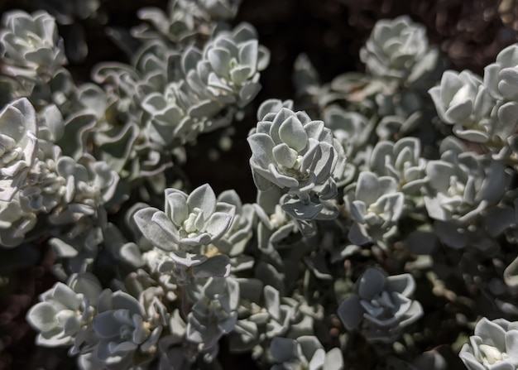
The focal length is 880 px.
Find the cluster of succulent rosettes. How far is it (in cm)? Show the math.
Position in the image: (181, 89)
Edges: (110, 121), (267, 53)
Size in pixels = √((267 - 110)² + (121 - 53)²) = 171 px
True size ≈ 6.1 cm
Distance from the camera = focal length × true size / size in pixels = 880 × 6.1 / 171 = 31.4 cm
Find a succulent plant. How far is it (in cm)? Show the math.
Position in the image: (295, 161)
Edges: (266, 102), (323, 217)
Size in pixels = √((323 - 266)² + (217 - 102)²) = 128 px
True size ≈ 3.7 cm
Distance from the camera = focal length × true size / size in pixels = 880 × 3.7 / 128 = 25.4 cm
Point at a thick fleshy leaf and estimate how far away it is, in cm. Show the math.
Position in the image: (153, 229)
Edges: (138, 210), (170, 250)
Size in pixels = √((170 - 138)² + (250 - 210)²) = 51 px
True size ≈ 1.5 cm
Distance from the camera = focal length × true size / size in pixels = 880 × 1.5 / 51 = 25.9 cm
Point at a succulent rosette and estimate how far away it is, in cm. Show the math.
Position in the image: (381, 305)
Edges: (341, 319), (414, 289)
Size in pixels = √((414 - 341)² + (319 - 289)²) = 79 px
True size ≈ 2.6 cm
Distance from the camera = focal length × true size / size in pixels = 880 × 2.6 / 79 = 29.0 cm
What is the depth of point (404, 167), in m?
0.296
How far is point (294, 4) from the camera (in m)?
0.400
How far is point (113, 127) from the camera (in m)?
0.320
